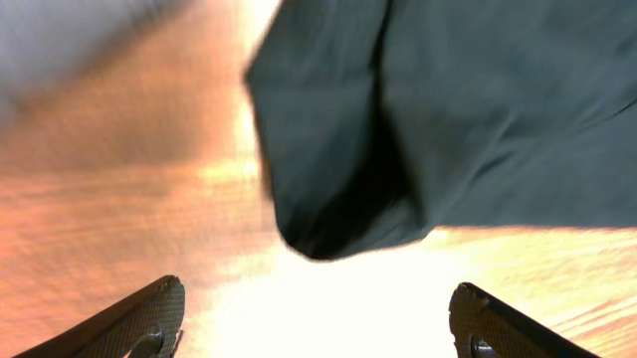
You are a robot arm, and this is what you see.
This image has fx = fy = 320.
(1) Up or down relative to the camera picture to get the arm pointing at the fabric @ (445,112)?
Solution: up
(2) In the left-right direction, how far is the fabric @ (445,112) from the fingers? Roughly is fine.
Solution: right: 75 millimeters
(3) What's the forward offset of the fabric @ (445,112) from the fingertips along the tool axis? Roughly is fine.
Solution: around 120 millimeters
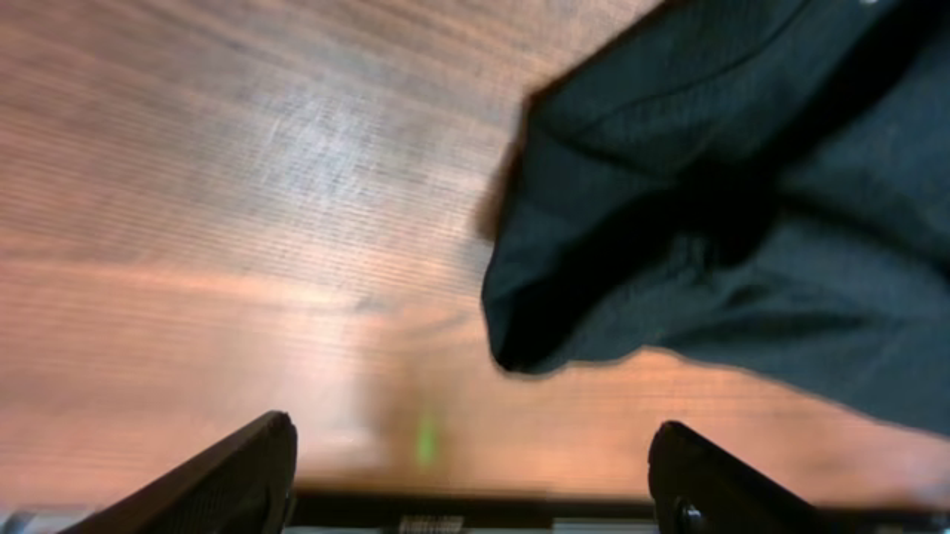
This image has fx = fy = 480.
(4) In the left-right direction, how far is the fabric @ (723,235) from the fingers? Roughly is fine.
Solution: right: 86 millimeters
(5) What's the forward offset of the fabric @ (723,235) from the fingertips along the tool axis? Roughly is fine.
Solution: around 84 millimeters
